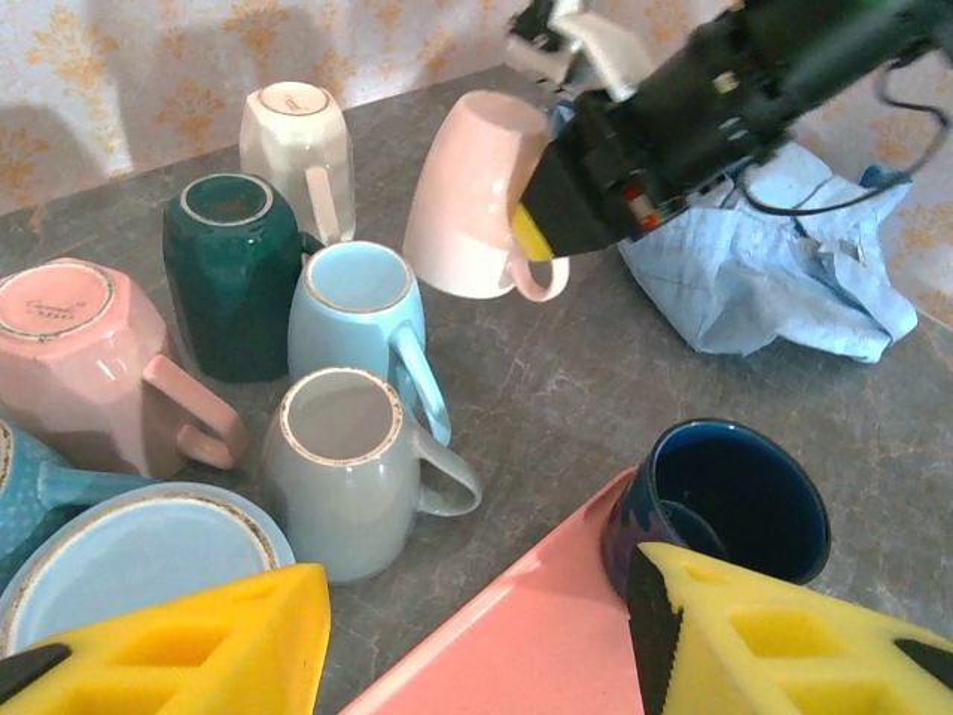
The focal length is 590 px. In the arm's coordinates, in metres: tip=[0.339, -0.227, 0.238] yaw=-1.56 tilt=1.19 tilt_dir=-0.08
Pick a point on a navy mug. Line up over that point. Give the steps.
Navy mug: at (730, 499)
Where the gripper would land: below the image
Offset right in the image ≈ 0.178 m
Offset up in the image ≈ 0.122 m
Image right, in the arm's axes = (cos(yaw), sin(yaw)) = (cos(-1.56), sin(-1.56)) = (0.011, -1.000)
Image up, in the arm's axes = (-sin(yaw), cos(yaw)) = (1.000, 0.011)
Move = offset right · image right + offset up · image up = 0.178 · (0.011, -1.000) + 0.122 · (1.000, 0.011) = (0.124, -0.177) m
New position = tip + move = (0.339, -0.227) + (0.124, -0.177) = (0.463, -0.404) m
Length of the move = √(0.124² + (-0.177)²) = 0.216 m
Lined up already (within 0.02 m)? 0.216 ≥ 0.02, so no
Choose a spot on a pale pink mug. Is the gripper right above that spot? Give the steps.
Pale pink mug: at (474, 195)
Where the gripper would land: below the image
Offset right in the image ≈ 0.017 m
Offset up in the image ≈ 0.245 m
Image right, in the arm's axes = (cos(yaw), sin(yaw)) = (cos(-1.56), sin(-1.56)) = (0.011, -1.000)
Image up, in the arm's axes = (-sin(yaw), cos(yaw)) = (1.000, 0.011)
Move = offset right · image right + offset up · image up = 0.017 · (0.011, -1.000) + 0.245 · (1.000, 0.011) = (0.245, -0.014) m
New position = tip + move = (0.339, -0.227) + (0.245, -0.014) = (0.584, -0.241) m
Length of the move = √(0.245² + (-0.014)²) = 0.245 m
Lined up (within 0.02 m)? 0.245 ≥ 0.02, so no
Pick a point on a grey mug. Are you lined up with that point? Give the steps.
Grey mug: at (350, 469)
Where the gripper would land: below the image
Offset right in the image ≈ -0.028 m
Offset up in the image ≈ 0.088 m
Image right, in the arm's axes = (cos(yaw), sin(yaw)) = (cos(-1.56), sin(-1.56)) = (0.011, -1.000)
Image up, in the arm's axes = (-sin(yaw), cos(yaw)) = (1.000, 0.011)
Move = offset right · image right + offset up · image up = -0.028 · (0.011, -1.000) + 0.088 · (1.000, 0.011) = (0.088, 0.029) m
New position = tip + move = (0.339, -0.227) + (0.088, 0.029) = (0.427, -0.198) m
Length of the move = √(0.088² + 0.029²) = 0.093 m
Lined up (within 0.02 m)? 0.093 ≥ 0.02, so no
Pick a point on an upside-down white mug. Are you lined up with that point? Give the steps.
Upside-down white mug: at (300, 142)
Where the gripper would land: below the image
Offset right in the image ≈ -0.094 m
Offset up in the image ≈ 0.324 m
Image right, in the arm's axes = (cos(yaw), sin(yaw)) = (cos(-1.56), sin(-1.56)) = (0.011, -1.000)
Image up, in the arm's axes = (-sin(yaw), cos(yaw)) = (1.000, 0.011)
Move = offset right · image right + offset up · image up = -0.094 · (0.011, -1.000) + 0.324 · (1.000, 0.011) = (0.323, 0.098) m
New position = tip + move = (0.339, -0.227) + (0.323, 0.098) = (0.662, -0.129) m
Length of the move = √(0.323² + 0.098²) = 0.338 m
Lined up (within 0.02 m)? 0.338 ≥ 0.02, so no
